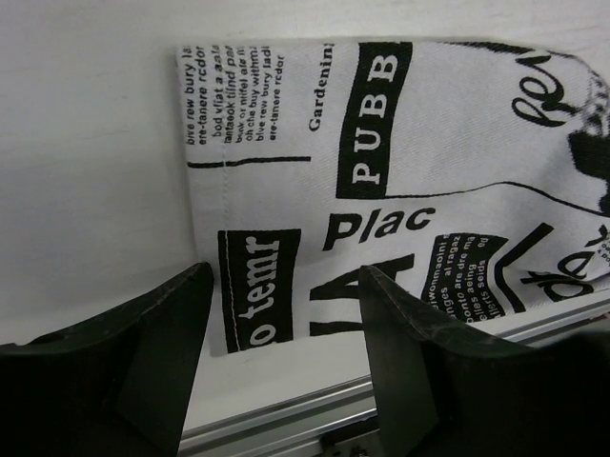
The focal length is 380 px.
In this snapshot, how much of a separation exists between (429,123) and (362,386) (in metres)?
0.174

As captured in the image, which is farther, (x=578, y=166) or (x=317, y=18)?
(x=578, y=166)

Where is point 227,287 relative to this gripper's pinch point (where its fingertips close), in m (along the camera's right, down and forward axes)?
(-0.024, 0.006, 0.007)

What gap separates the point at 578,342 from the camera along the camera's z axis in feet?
0.120

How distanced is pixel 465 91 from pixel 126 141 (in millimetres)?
117

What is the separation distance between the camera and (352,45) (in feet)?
0.386

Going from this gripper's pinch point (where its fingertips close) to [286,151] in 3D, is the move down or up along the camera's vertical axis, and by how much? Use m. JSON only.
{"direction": "up", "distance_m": 0.045}

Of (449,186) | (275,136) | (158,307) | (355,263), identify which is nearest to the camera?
(158,307)

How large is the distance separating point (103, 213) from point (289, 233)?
0.220 feet

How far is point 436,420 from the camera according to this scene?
2.59 inches

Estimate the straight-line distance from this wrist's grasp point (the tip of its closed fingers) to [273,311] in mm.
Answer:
29

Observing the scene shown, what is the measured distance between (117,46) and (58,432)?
9.4 cm

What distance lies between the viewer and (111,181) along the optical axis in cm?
12.3

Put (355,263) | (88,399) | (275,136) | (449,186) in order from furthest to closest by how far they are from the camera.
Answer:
(355,263) > (449,186) > (275,136) > (88,399)

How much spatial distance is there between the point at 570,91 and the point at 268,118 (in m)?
0.114

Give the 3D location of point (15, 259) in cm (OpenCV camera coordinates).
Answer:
(-9.9, 1.0, 13.0)

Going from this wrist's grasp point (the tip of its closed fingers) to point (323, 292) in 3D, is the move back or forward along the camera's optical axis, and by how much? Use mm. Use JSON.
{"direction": "forward", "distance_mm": 27}

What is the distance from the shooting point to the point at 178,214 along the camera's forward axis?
0.447 feet

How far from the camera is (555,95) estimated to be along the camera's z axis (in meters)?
0.138

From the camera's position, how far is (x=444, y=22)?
0.402 feet

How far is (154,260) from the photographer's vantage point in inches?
5.69

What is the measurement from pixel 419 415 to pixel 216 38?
110mm

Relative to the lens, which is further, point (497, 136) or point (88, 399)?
point (497, 136)

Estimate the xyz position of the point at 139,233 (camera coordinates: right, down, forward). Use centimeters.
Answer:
(-5.8, 0.1, 13.6)

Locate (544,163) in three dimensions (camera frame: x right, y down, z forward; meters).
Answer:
(0.099, -0.028, 0.149)

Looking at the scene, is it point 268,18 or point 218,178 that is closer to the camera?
point 268,18

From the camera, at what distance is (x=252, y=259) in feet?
0.497
